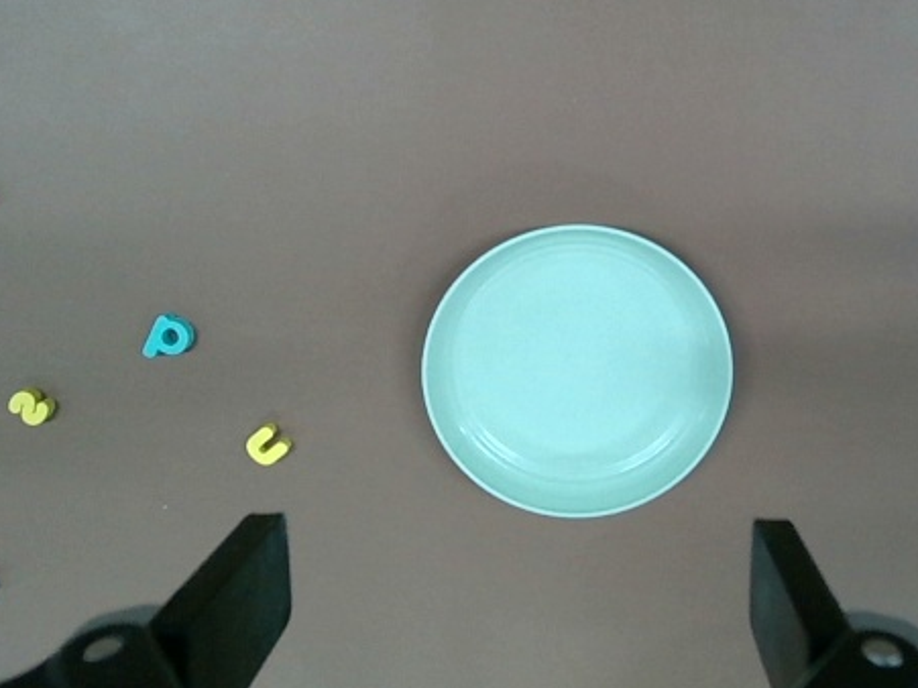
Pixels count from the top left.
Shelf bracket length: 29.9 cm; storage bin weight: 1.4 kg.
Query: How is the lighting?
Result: The lighting is soft and fairly even, with faint shadows around the plate.
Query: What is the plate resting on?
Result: The plate is resting on a plain grey-brown surface.
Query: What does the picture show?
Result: A robot gripper's two dark fingers are over a grey-brown surface with a pale turquoise plate, two small yellow pieces and a small blue piece.
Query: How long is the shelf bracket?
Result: 29.9 cm
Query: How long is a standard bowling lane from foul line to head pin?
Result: It is 60 feet, or about 18.3 metres, long.
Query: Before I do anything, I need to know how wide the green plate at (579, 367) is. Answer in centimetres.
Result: 20.0 cm
